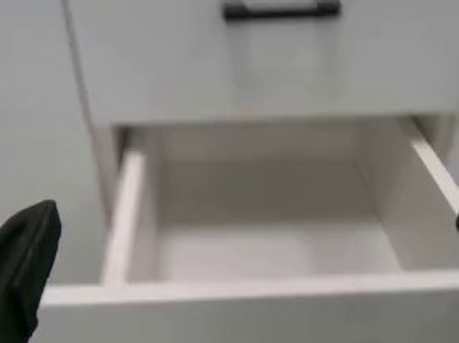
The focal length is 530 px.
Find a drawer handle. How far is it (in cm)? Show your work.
Pixel: (239, 13)
Edge pixels: (223, 12), (340, 8)
Apparent span = √((340 − 223)² + (12 − 8)²) = 117 px
Real span ≈ 10.2 cm
Distance from the camera = focal length × real span / apparent span = 530 × 10.2 / 117 = 46.2 cm
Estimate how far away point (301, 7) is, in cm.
45.5
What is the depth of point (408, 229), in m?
0.591
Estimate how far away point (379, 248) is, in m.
0.650
